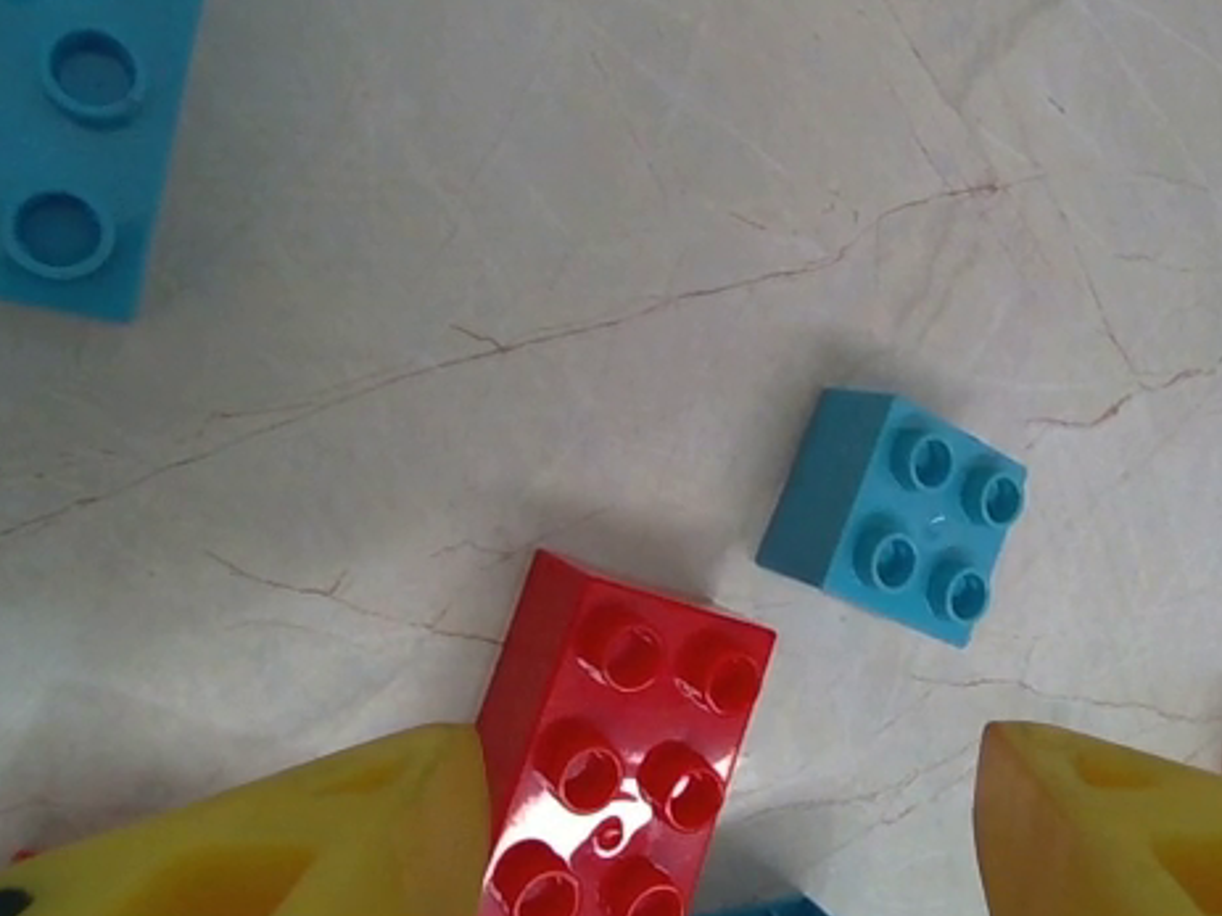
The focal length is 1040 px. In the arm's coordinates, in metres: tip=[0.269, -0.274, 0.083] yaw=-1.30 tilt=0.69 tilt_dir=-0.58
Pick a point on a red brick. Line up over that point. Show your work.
Red brick: pixel (618, 756)
Going straight down, the gripper lands at: (529, 657)
Error right in the image ≈ 0.010 m
Error up in the image ≈ -0.013 m
Image right, in the arm's axes = (cos(yaw), sin(yaw)) = (cos(-1.30), sin(-1.30)) = (0.267, -0.964)
Image up, in the arm's axes = (-sin(yaw), cos(yaw)) = (0.964, 0.267)
Move = error right * image right + error up * image up = 0.010 * (0.267, -0.964) + (-0.013) * (0.964, 0.267) = (-0.010, -0.013) m
Target = tip + move = (0.269, -0.274) + (-0.010, -0.013) = (0.259, -0.287) m
Length of the move = sqrt((-0.010)^2 + (-0.013)^2) = 0.016 m
Lined up to begin with (within 0.02 m)? 0.016 < 0.02, so yes
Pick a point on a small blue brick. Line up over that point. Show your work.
Small blue brick: pixel (896, 513)
Going straight down, the gripper lands at: (529, 657)
Error right in the image ≈ 0.057 m
Error up in the image ≈ 0.014 m
Image right, in the arm's axes = (cos(yaw), sin(yaw)) = (cos(-1.30), sin(-1.30)) = (0.267, -0.964)
Image up, in the arm's axes = (-sin(yaw), cos(yaw)) = (0.964, 0.267)
Move = error right * image right + error up * image up = 0.057 * (0.267, -0.964) + 0.014 * (0.964, 0.267) = (0.029, -0.051) m
Target = tip + move = (0.269, -0.274) + (0.029, -0.051) = (0.298, -0.325) m
Length of the move = sqrt(0.029^2 + (-0.051)^2) = 0.059 m
Lined up to begin with (within 0.02 m)? 0.059 >= 0.02, so no
